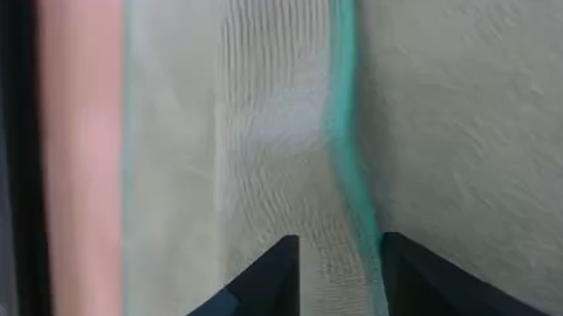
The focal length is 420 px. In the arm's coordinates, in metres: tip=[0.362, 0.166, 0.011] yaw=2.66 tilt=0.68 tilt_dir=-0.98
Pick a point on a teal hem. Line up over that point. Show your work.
Teal hem: pixel (342, 137)
Spot straight below the gripper: (361, 244)
Error right in the image ≈ -0.005 m
Error up in the image ≈ 0.031 m
Image right, in the arm's axes = (cos(yaw), sin(yaw)) = (cos(2.66), sin(2.66)) = (-0.886, 0.463)
Image up, in the arm's axes = (-sin(yaw), cos(yaw)) = (-0.463, -0.886)
Move = error right × image right + error up × image up = -0.005 × (-0.886, 0.463) + 0.031 × (-0.463, -0.886) = (-0.010, -0.030) m
New position = tip + move = (0.362, 0.166) + (-0.010, -0.030) = (0.352, 0.136) m
Length of the move = √((-0.010)² + (-0.030)²) = 0.032 m
Already lined up (within 0.02 m)? 0.032 ≥ 0.02, so no
